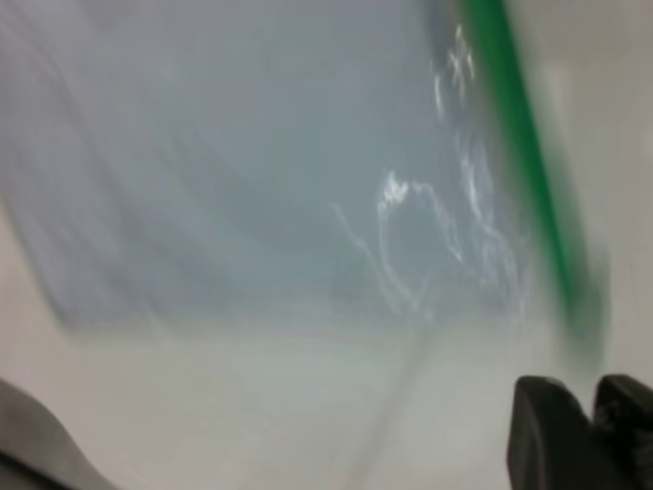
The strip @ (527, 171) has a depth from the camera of 0.24 meters.
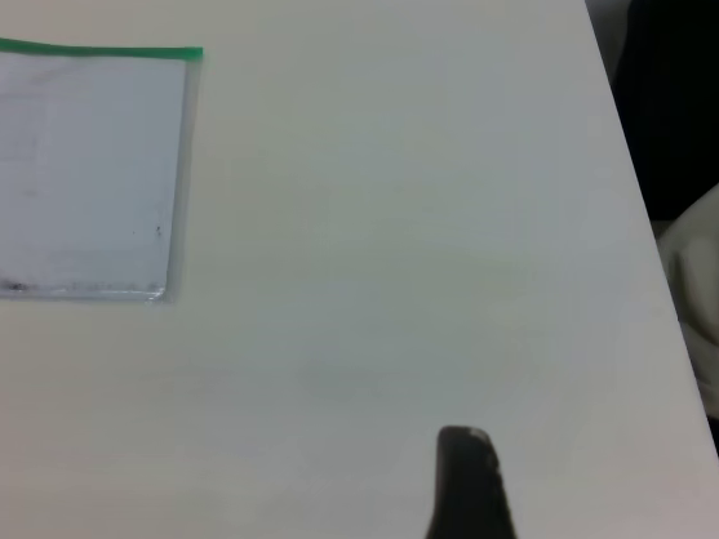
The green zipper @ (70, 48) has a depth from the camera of 0.63 meters.
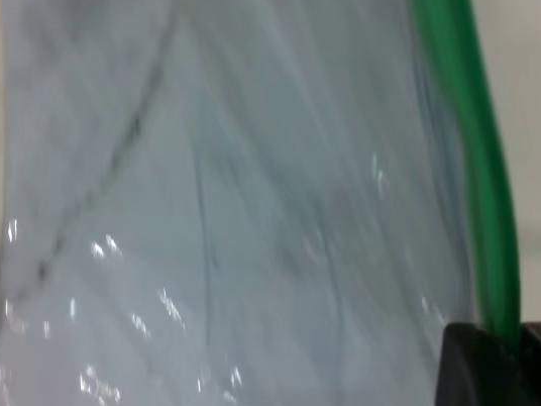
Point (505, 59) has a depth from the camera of 0.28 meters.
